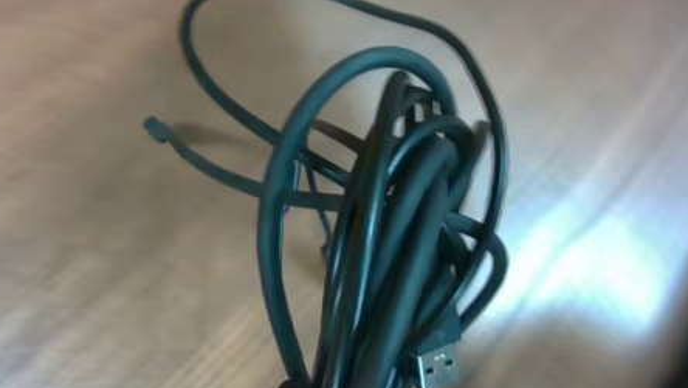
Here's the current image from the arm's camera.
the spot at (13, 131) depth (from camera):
8.8 in
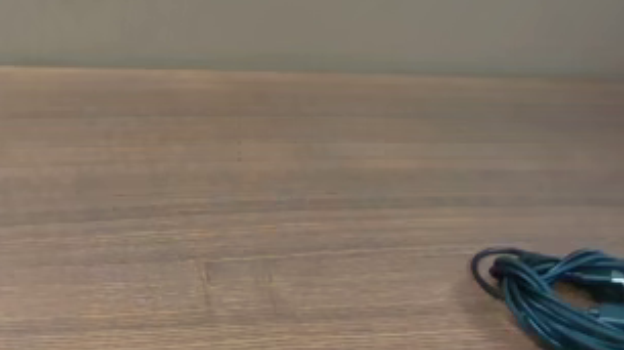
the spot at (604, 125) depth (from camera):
25.5 in
